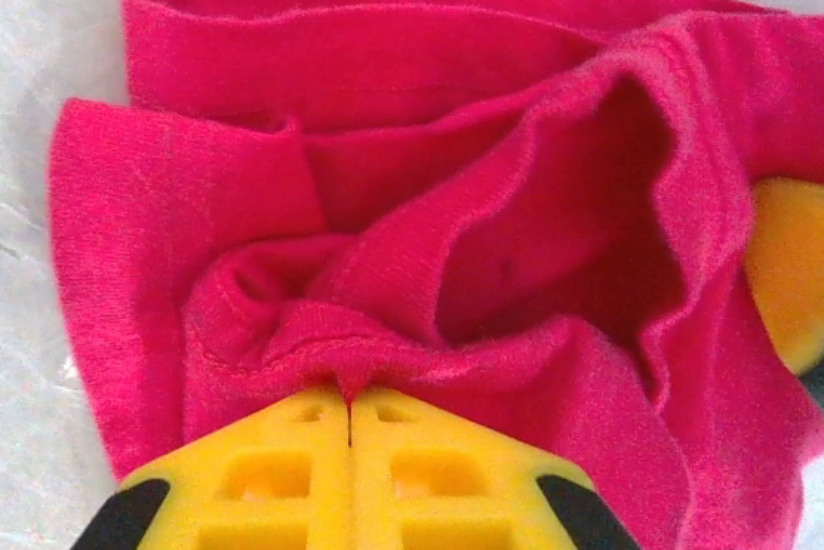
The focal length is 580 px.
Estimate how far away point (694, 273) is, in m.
0.119
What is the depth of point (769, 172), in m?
0.133
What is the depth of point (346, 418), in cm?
7.7
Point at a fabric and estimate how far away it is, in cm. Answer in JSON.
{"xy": [467, 197], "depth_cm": 10.1}
